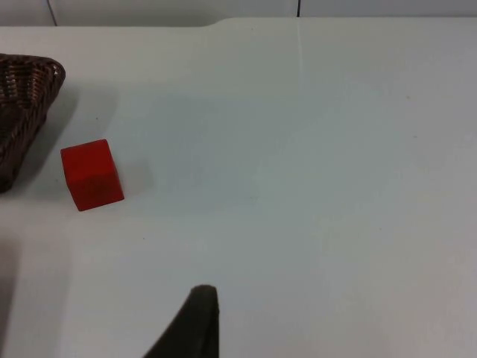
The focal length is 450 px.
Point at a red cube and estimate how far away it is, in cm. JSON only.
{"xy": [91, 174], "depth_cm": 45.5}
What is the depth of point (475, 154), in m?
0.533
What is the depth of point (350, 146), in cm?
54.4
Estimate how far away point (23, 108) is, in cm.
57.2
